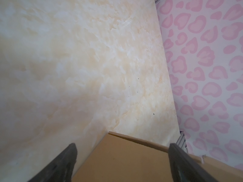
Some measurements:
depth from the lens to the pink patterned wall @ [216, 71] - 46.8 centimetres
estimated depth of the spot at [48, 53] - 15.8 centimetres
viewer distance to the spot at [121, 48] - 28.8 centimetres
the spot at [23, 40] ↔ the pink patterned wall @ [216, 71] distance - 66.5 centimetres
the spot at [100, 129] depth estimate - 20.2 centimetres
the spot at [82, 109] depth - 18.3 centimetres
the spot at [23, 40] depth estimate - 13.8 centimetres
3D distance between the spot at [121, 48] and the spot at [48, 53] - 18.2 centimetres
